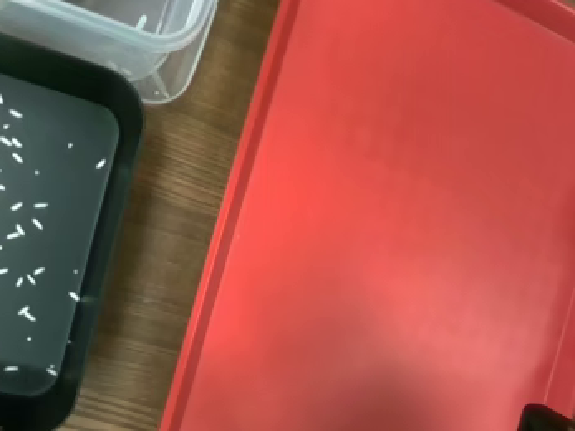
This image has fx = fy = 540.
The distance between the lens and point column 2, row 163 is 27.4 cm.
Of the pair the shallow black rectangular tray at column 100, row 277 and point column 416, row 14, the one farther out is point column 416, row 14.
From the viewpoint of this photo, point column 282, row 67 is 33.1 cm away.
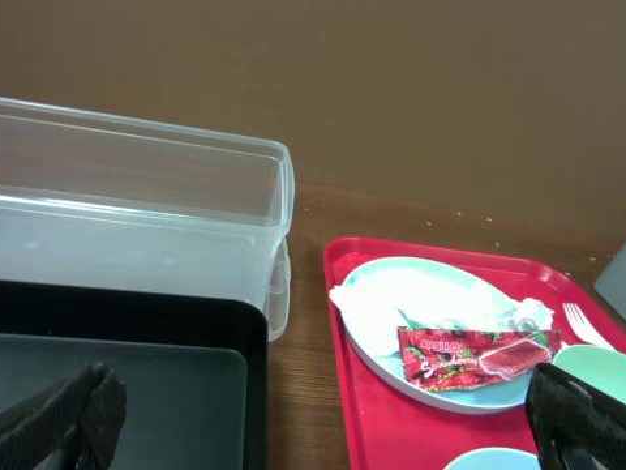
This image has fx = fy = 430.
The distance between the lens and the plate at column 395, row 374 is 31.8 cm.
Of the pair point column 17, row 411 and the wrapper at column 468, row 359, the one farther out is the wrapper at column 468, row 359.
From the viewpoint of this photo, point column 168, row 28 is 50.5 cm away.
